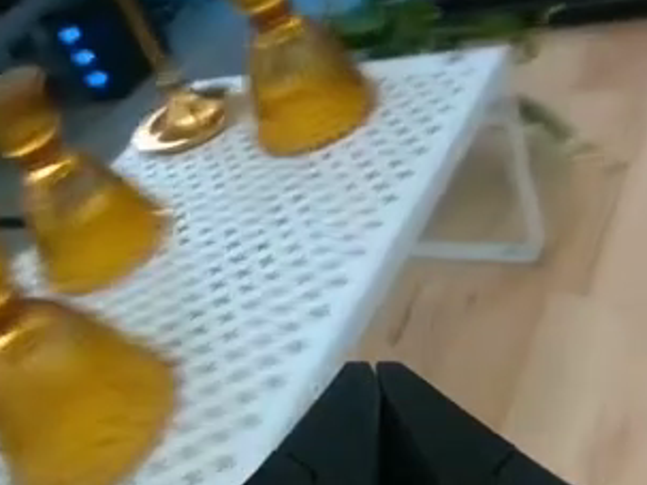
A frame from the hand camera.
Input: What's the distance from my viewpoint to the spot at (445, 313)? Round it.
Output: 18 in.
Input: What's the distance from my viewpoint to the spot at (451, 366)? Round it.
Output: 16 in.
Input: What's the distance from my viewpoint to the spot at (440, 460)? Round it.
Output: 3 in.
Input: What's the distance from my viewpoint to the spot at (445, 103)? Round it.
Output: 14 in.
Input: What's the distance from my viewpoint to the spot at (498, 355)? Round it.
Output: 16 in.
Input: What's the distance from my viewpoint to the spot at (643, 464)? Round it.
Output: 13 in.
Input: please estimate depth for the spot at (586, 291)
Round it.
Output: 17 in.
